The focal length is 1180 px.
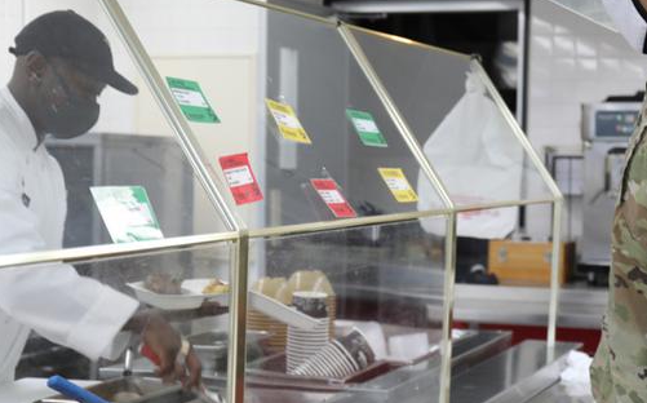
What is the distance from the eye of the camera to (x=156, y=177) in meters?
1.83

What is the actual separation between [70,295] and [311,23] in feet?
3.58

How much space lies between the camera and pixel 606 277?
481cm

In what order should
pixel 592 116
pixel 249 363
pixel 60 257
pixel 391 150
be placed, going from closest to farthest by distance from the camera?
pixel 60 257 < pixel 249 363 < pixel 391 150 < pixel 592 116

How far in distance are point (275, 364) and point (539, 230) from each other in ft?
12.2

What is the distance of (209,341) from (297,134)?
0.74 m

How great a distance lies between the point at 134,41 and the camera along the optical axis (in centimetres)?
179

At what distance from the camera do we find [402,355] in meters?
2.73

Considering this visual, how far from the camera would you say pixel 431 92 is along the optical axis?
304 centimetres

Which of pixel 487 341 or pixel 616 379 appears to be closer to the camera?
pixel 616 379

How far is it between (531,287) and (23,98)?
3140 millimetres

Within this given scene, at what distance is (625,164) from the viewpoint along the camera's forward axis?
1895 millimetres

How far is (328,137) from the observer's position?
251 cm

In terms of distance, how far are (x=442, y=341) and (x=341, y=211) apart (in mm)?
580

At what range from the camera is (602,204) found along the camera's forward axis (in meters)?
4.86

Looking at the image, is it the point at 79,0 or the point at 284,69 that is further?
the point at 284,69

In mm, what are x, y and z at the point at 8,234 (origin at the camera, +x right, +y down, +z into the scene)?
(-441, 47, 1677)

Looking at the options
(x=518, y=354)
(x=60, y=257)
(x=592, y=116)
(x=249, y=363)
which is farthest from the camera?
(x=592, y=116)

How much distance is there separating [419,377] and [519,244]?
2238 mm

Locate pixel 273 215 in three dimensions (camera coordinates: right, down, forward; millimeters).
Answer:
(-87, 24, 2054)

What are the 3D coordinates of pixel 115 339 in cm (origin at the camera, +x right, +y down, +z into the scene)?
(-30, 20, 170)

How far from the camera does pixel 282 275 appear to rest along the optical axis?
7.41ft

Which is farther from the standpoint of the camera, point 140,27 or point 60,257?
point 140,27
